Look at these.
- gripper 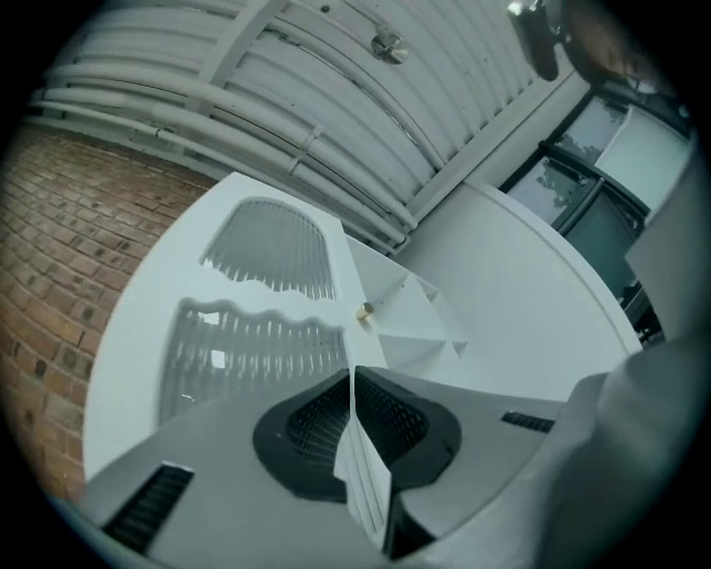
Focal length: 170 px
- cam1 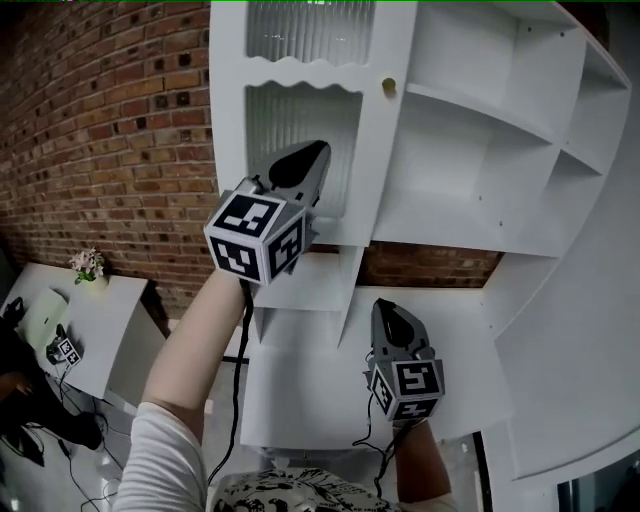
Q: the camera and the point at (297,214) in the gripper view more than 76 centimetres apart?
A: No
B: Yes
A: A: No
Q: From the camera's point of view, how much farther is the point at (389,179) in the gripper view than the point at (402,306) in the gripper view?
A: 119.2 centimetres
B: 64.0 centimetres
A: B: 64.0 centimetres
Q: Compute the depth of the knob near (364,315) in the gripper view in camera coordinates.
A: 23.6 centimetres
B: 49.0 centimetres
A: A: 23.6 centimetres
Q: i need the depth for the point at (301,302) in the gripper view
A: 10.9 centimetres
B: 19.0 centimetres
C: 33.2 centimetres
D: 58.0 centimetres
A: B: 19.0 centimetres
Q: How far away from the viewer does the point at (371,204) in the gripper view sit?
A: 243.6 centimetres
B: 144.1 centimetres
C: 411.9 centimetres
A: B: 144.1 centimetres
